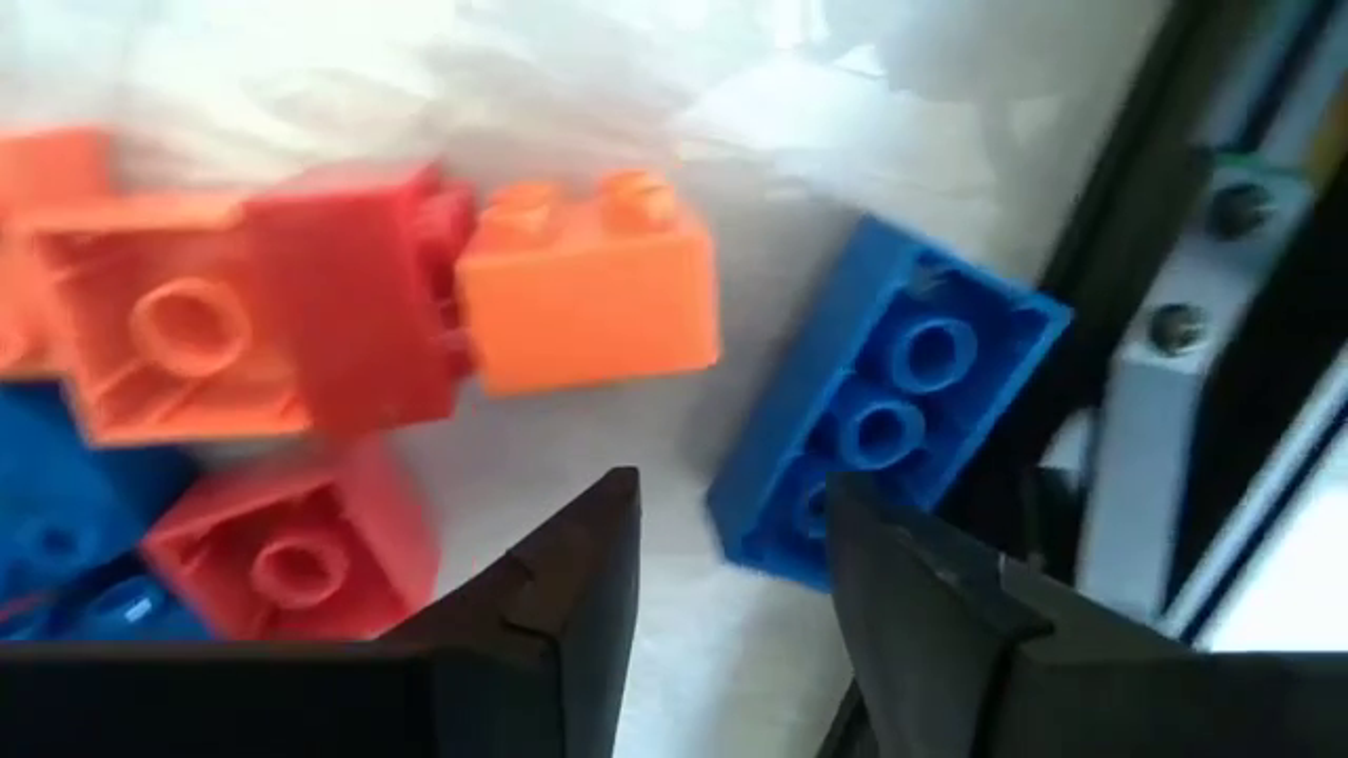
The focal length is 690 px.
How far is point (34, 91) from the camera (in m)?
0.098
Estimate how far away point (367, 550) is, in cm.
11.3
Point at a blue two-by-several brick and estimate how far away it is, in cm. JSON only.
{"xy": [885, 411], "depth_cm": 11.9}
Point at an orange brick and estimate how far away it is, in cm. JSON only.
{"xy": [590, 285], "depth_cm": 8.9}
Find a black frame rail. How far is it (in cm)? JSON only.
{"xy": [1290, 337], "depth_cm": 12.9}
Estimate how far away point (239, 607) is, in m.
0.112
